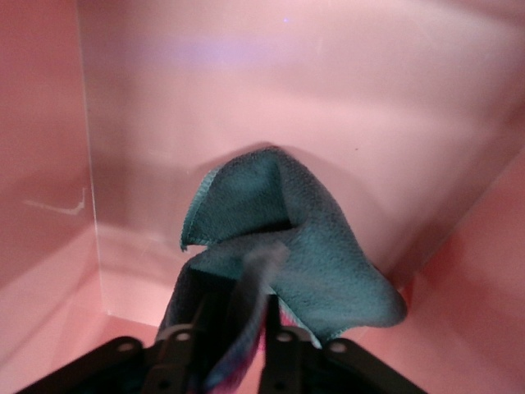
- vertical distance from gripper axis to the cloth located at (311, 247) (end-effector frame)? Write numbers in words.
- four centimetres up
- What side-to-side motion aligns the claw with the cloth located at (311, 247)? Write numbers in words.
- three centimetres right
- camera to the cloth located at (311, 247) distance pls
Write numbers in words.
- sixteen centimetres
